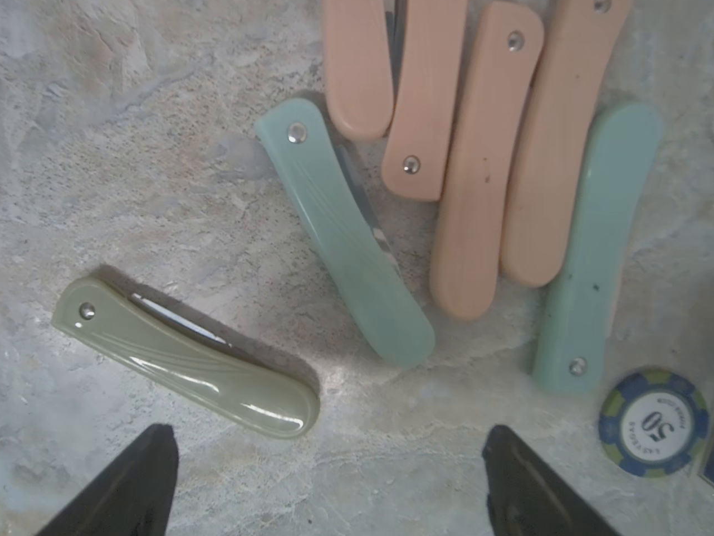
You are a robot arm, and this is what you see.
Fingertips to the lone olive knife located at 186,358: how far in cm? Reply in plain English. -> I estimate 6.8 cm.
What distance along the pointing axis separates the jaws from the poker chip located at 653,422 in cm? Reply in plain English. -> Something like 3.5 cm.
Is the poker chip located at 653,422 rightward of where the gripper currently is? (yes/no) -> yes
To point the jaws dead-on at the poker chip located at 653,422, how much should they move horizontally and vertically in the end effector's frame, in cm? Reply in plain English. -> The gripper should go 12.4 cm right and 3.9 cm down.
